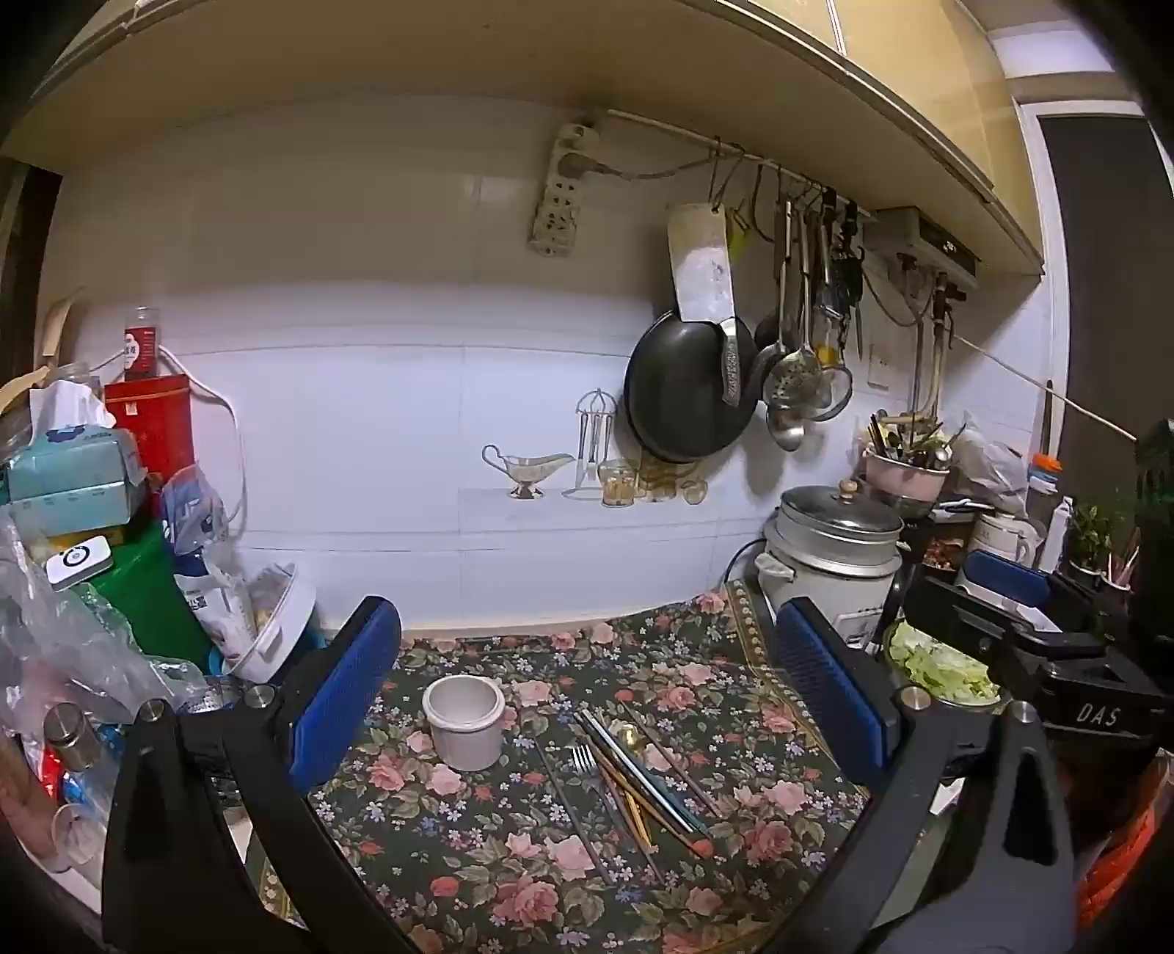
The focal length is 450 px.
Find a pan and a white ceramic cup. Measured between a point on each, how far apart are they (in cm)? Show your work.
Pan: at (674, 382), depth ≈ 59.0 cm
White ceramic cup: at (462, 707), depth ≈ 47.0 cm
Gap across the image ≈ 47.9 cm
Depth gap = 59.0 − 47.0 = 12.0 cm
Straight-line distance = √(gap across the image² + depth gap²) = √(47.9² + 12.0²) = 49.4 cm
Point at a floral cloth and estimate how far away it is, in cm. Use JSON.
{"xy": [511, 846], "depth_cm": 33.7}
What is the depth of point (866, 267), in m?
0.73
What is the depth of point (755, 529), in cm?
80.7
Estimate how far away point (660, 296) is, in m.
0.63
